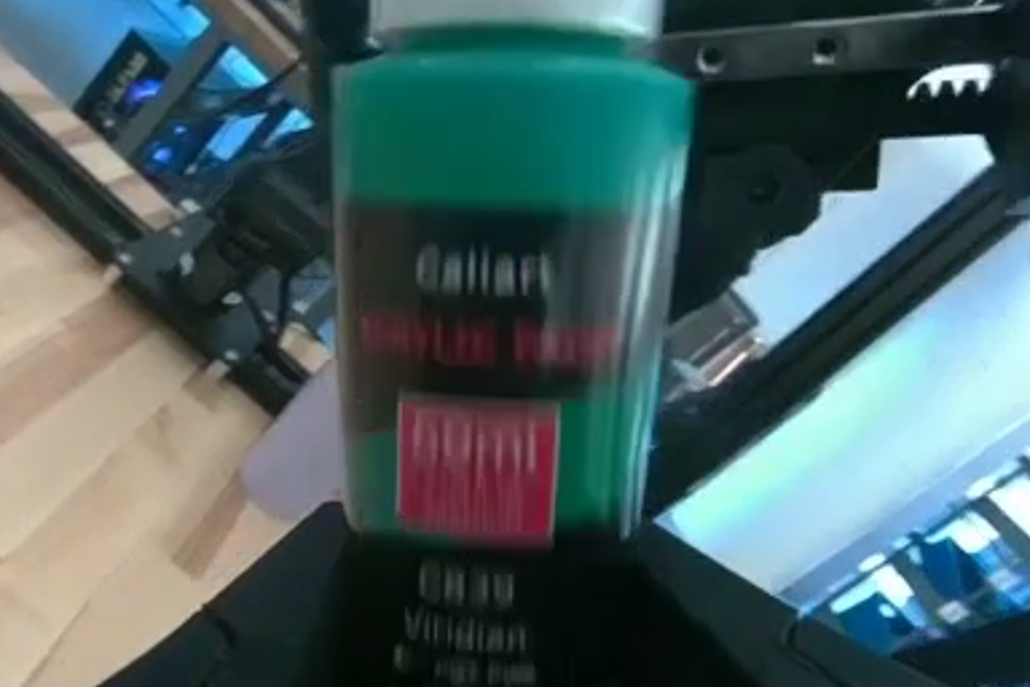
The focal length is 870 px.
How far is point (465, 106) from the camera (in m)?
0.072
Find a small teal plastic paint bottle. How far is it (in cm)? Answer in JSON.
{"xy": [508, 124], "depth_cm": 7.2}
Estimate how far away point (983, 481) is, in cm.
399.7
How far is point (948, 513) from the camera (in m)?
4.012
